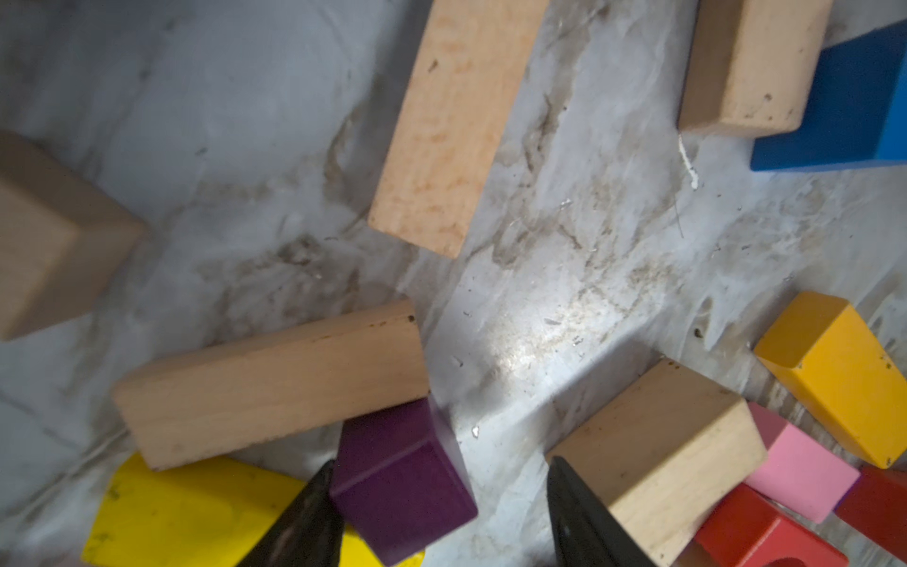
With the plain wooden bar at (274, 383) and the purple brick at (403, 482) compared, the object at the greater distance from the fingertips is the plain wooden bar.
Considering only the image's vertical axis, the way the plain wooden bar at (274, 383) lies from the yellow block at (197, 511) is up.
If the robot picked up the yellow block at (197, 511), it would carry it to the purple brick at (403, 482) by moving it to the right in the frame.
